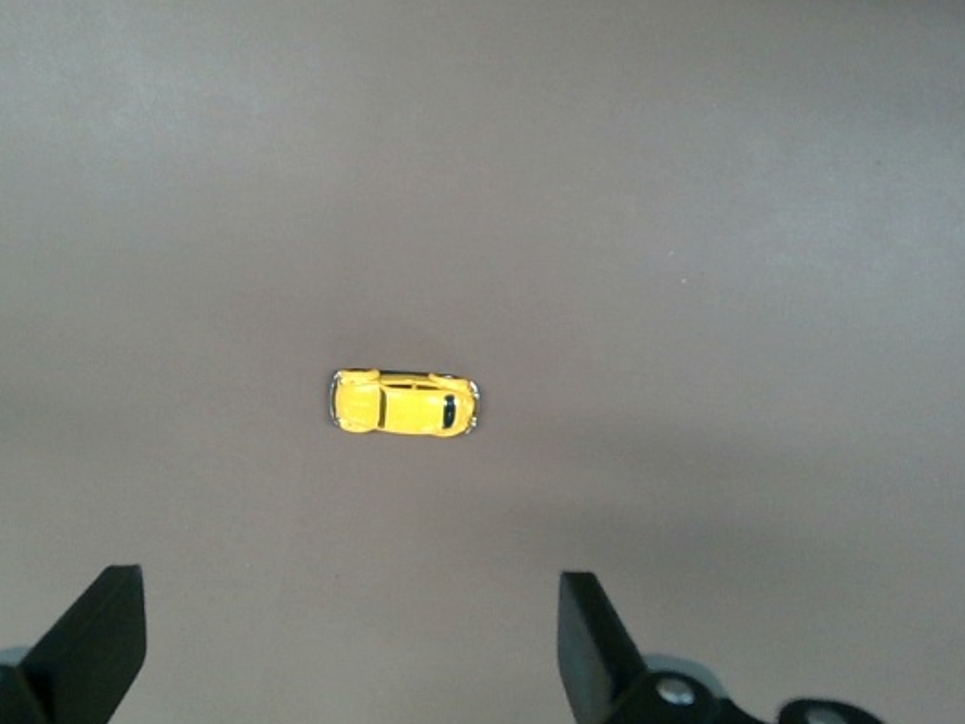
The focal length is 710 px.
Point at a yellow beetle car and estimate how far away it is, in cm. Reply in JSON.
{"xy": [409, 403], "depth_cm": 52.1}
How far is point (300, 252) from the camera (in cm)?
54.1
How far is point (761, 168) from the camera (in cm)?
52.6
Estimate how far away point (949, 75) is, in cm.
51.5
